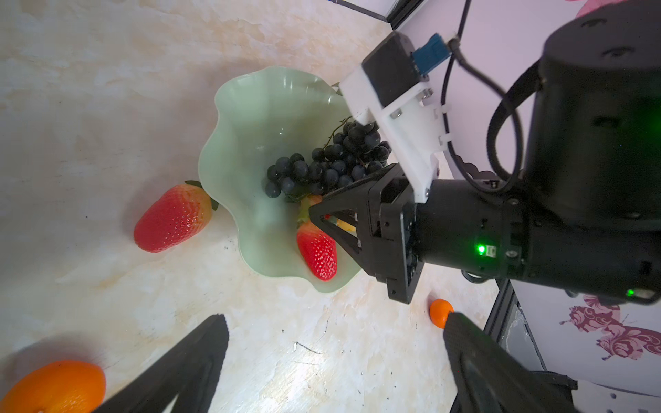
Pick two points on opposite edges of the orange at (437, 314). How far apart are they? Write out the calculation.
True span: about 4.0 cm
Edge pixels: (433, 323), (445, 301)
Span in the image = sqrt((445 - 433)^2 + (323 - 301)^2) = 25 px
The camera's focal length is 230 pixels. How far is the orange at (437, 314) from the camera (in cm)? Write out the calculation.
Depth = focal length * true span / span in the image = 230 * 4.0 / 25 = 36.8 cm
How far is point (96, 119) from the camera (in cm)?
19.4
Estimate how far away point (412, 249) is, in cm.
15.1
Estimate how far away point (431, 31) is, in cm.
61.2
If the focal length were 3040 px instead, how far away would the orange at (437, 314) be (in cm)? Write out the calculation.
Depth = focal length * true span / span in the image = 3040 * 4.0 / 25 = 486.4 cm
